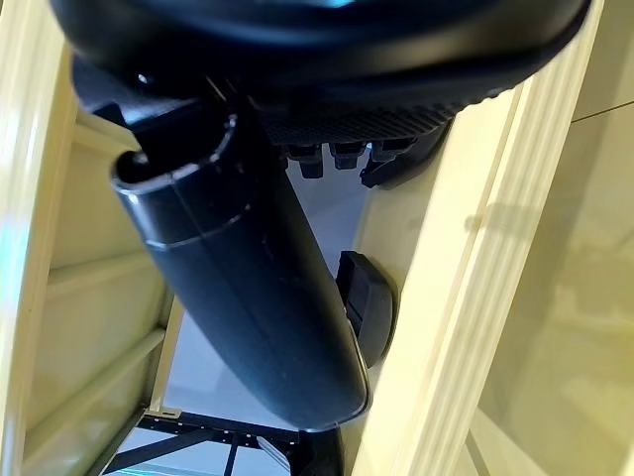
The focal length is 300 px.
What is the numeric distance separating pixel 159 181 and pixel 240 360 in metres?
0.041

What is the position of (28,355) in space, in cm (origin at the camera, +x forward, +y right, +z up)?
(25.1, -24.4, -9.1)

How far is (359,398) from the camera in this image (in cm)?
8.1

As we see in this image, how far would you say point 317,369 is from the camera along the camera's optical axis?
0.228ft

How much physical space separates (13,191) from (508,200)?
39.3 cm

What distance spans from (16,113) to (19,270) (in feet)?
0.396

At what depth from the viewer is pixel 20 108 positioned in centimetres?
22.5

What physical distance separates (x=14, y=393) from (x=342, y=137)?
0.345 metres

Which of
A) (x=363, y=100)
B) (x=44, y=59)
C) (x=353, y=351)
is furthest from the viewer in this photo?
(x=44, y=59)

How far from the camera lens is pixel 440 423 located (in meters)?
0.247

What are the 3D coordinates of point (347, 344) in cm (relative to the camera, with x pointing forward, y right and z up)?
(7.5, 0.8, -2.4)

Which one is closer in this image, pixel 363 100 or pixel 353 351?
pixel 363 100

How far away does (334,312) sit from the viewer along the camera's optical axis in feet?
0.234

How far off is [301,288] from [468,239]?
0.773ft

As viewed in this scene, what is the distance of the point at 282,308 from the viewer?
6.2cm

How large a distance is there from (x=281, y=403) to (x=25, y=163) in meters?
0.285

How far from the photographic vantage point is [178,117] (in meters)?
0.050

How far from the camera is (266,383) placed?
6.9cm

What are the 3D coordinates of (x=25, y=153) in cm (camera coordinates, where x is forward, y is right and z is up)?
(22.7, -22.3, 7.3)

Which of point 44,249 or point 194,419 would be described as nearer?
point 44,249

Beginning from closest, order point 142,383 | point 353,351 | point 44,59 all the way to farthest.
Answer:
point 353,351
point 44,59
point 142,383

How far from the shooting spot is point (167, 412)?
2.640ft

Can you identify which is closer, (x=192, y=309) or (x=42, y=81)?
(x=192, y=309)
